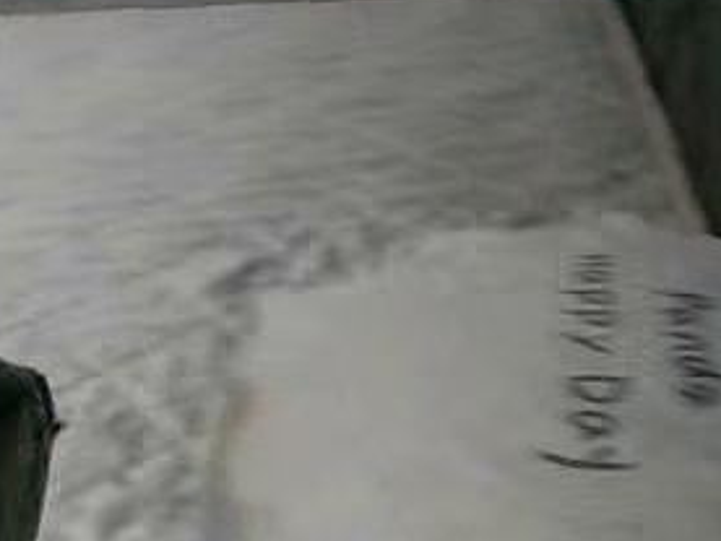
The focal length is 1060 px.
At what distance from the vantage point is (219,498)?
0.466 m

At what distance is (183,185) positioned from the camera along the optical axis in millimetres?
908

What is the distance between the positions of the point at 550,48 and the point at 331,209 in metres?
0.352

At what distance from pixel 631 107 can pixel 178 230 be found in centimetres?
41.7

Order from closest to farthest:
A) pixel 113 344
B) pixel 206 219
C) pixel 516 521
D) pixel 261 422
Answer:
pixel 516 521, pixel 261 422, pixel 113 344, pixel 206 219

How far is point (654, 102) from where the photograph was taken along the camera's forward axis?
0.956 m

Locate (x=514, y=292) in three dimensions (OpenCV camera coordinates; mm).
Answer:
(68, 11, 483)

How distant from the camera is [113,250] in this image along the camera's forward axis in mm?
829

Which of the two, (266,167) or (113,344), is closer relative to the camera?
(113,344)

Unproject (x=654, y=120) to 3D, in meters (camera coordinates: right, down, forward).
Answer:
(0.252, -0.127, 0.934)

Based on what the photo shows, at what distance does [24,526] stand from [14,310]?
2.323 feet

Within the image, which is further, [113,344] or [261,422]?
[113,344]

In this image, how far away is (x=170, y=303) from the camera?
76.5 centimetres

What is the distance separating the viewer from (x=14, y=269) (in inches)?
32.16

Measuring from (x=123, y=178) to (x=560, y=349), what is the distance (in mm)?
579

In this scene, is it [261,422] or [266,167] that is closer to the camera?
[261,422]

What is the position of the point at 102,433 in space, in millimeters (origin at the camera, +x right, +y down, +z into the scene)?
(-161, 102, 653)

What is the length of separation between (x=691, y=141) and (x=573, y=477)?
0.519m

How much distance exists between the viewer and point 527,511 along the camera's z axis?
367 mm

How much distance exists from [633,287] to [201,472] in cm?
28.2

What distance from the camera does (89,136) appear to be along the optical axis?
3.280ft

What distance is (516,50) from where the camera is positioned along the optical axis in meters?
1.082

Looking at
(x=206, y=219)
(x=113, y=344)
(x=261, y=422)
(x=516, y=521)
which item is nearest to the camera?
(x=516, y=521)
